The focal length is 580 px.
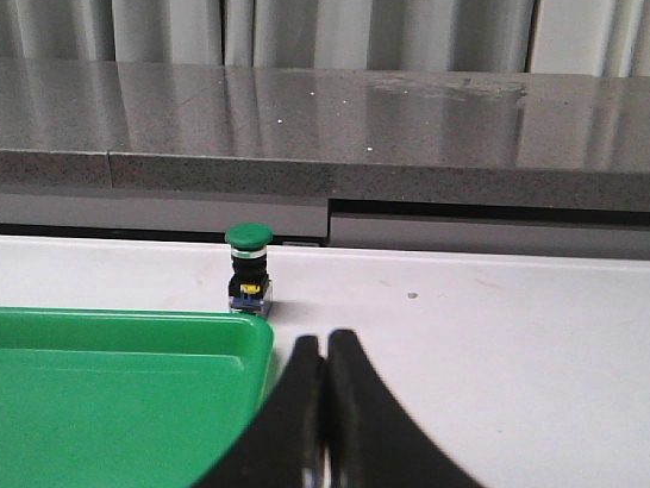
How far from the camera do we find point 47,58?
115.2cm

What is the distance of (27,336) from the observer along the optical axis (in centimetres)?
45.4

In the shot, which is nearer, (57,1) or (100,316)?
(100,316)

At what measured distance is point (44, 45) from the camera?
115.0 cm

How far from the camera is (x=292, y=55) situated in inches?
45.42

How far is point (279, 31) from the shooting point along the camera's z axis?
3.683 ft

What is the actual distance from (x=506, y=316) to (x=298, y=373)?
436 mm

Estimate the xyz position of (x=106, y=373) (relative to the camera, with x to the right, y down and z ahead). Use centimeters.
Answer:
(-15.8, 9.3, 43.1)

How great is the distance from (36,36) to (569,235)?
3.462ft

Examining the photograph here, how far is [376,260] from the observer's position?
1.945 ft

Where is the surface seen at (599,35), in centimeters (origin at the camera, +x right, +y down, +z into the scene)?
(50.1, -38.1, 105.3)

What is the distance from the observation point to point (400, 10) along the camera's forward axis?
3.710ft

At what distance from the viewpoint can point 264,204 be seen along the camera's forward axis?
606mm

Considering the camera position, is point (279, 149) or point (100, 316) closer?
point (100, 316)

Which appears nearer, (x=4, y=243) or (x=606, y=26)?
(x=4, y=243)

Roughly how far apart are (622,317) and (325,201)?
0.290m

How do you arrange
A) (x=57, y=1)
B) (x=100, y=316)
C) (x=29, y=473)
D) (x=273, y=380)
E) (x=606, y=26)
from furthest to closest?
(x=57, y=1) → (x=606, y=26) → (x=100, y=316) → (x=273, y=380) → (x=29, y=473)

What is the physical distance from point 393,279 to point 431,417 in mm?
185

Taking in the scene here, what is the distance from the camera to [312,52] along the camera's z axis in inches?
45.75

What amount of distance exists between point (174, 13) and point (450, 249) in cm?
79.3

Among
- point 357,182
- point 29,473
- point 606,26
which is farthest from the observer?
point 606,26

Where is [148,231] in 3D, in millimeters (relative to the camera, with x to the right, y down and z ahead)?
(-192, -14, 635)

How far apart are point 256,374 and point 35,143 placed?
0.393 metres
